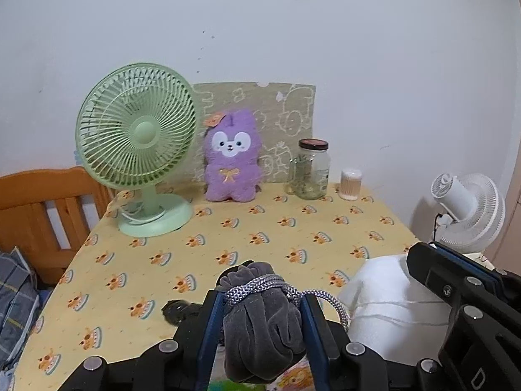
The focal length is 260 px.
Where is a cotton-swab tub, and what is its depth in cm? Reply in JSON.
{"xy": [350, 184], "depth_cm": 61.6}
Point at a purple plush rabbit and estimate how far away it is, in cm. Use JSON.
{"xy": [230, 161], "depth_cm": 56.6}
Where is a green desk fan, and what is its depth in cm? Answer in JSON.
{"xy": [137, 140], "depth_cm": 34.3}
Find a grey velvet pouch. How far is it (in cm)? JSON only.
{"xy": [262, 333], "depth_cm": 10.3}
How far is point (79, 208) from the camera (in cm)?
64.5
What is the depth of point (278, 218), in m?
0.542
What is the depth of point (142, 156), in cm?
36.7
